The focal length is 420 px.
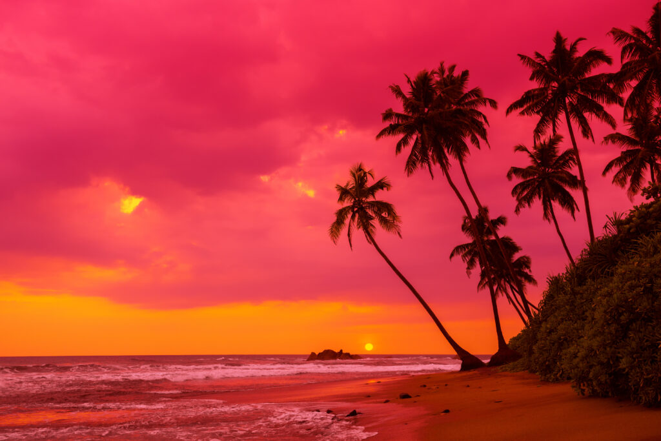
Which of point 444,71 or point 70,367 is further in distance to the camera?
point 70,367

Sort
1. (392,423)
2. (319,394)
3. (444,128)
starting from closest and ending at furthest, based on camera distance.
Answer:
1. (392,423)
2. (319,394)
3. (444,128)

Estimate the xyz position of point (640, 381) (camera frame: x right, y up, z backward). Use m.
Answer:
(3.80, -1.98, -5.19)

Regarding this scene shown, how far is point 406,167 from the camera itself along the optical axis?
26.9 meters

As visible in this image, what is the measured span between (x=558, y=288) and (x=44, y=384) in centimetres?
2895

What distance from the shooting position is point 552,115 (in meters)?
26.3

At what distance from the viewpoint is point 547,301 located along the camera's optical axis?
10398 mm

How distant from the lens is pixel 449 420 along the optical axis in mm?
7801

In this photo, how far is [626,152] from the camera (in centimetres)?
2823

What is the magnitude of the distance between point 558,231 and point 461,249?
817 centimetres

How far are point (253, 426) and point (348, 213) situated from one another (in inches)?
754

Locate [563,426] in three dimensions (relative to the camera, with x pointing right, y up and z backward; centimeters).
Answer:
(296, -261, -537)

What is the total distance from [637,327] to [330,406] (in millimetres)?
10279

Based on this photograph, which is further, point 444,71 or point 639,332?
point 444,71

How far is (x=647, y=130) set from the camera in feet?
89.8

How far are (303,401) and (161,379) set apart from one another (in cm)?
1938

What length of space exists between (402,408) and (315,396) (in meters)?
7.26

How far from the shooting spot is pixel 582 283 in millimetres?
8672

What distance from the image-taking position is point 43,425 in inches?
464

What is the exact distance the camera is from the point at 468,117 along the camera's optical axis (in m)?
26.5

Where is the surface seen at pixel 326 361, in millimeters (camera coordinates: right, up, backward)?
(-666, -22441, -67125)

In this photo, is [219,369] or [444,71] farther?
[219,369]

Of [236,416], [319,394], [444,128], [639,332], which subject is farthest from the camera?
[444,128]
